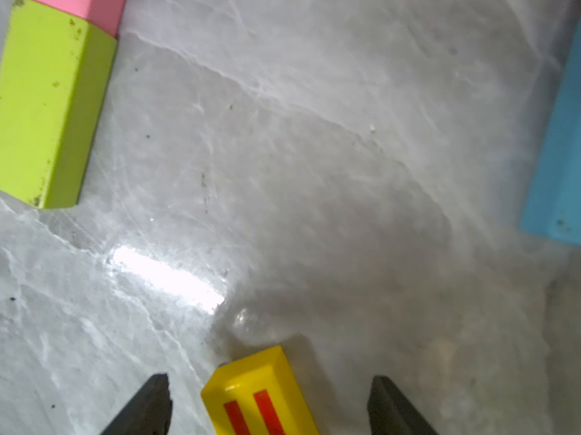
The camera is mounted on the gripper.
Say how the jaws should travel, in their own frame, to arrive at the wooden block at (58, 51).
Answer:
left by 70 mm, up by 87 mm and forward by 50 mm
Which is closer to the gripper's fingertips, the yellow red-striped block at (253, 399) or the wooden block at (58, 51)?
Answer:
the yellow red-striped block
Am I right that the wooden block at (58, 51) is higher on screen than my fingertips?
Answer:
yes
